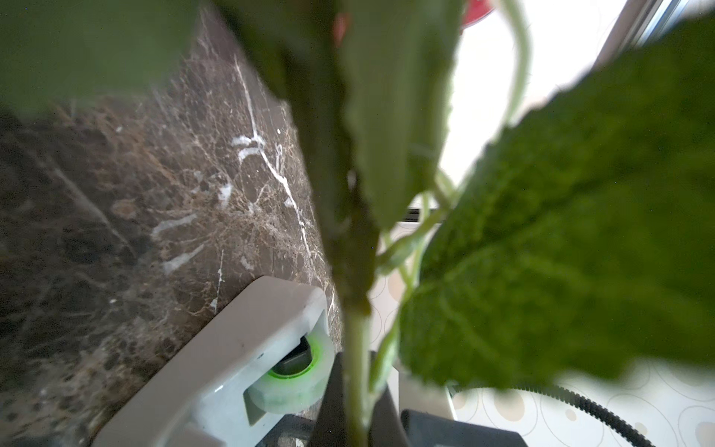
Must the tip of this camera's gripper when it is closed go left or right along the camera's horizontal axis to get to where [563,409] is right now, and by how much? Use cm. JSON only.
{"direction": "right", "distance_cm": 42.7}

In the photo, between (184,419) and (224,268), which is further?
(224,268)

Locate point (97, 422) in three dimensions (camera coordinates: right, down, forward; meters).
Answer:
(-0.093, 0.068, 0.091)

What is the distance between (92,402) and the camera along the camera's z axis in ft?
0.292

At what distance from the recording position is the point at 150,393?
0.336ft

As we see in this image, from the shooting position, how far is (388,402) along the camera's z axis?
69 millimetres

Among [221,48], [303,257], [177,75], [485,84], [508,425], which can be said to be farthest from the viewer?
[508,425]

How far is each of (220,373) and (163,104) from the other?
0.375ft

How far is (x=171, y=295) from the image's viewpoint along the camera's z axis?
11.7 cm

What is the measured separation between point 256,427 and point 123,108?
14.7 cm

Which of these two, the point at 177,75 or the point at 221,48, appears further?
the point at 221,48

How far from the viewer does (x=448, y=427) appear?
104 mm

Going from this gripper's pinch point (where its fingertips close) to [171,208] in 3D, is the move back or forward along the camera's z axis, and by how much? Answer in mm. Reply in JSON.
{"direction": "forward", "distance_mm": 20}

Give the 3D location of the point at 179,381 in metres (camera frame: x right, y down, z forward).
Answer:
(-0.074, 0.063, 0.107)

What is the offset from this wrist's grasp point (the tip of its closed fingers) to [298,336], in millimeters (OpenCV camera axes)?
(-29, 4, 34)

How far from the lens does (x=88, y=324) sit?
87 mm

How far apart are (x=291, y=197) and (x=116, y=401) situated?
0.159 meters

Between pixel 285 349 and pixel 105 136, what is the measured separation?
111 mm

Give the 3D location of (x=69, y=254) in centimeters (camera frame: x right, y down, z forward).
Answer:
(-9.3, 1.0, 8.2)

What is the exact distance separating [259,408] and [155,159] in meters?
0.121

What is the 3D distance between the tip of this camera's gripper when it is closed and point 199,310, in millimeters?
90

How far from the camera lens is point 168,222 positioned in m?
0.115

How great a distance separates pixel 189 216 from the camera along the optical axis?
0.409 ft

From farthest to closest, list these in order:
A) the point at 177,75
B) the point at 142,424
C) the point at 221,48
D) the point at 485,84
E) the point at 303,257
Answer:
the point at 485,84 → the point at 303,257 → the point at 221,48 → the point at 177,75 → the point at 142,424

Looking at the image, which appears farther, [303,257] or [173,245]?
[303,257]

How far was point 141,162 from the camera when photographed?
10.2 centimetres

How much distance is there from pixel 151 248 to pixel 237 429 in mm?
88
